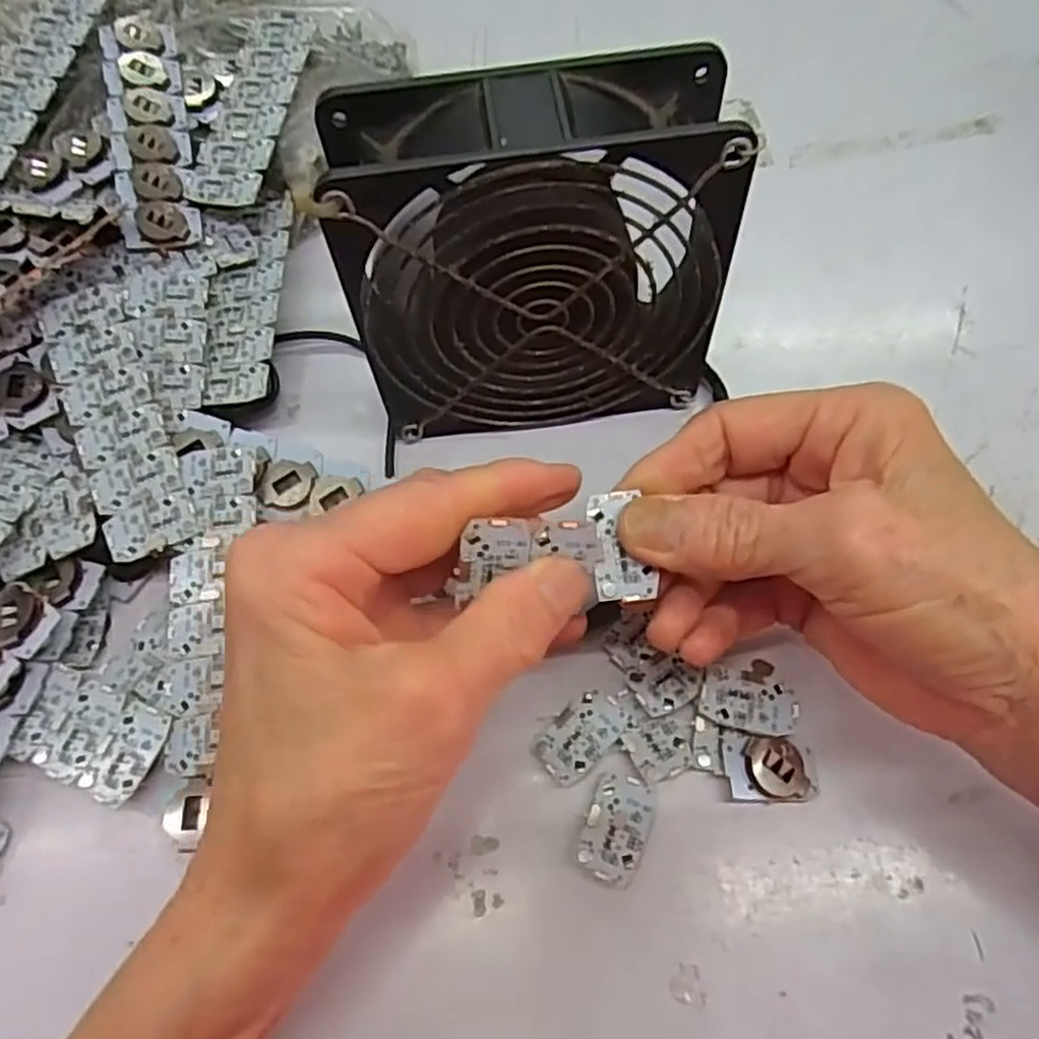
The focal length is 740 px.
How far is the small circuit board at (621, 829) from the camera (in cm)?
22.0
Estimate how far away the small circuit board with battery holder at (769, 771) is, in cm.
22.3
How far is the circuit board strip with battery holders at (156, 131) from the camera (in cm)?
30.6
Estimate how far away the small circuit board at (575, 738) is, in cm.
23.1
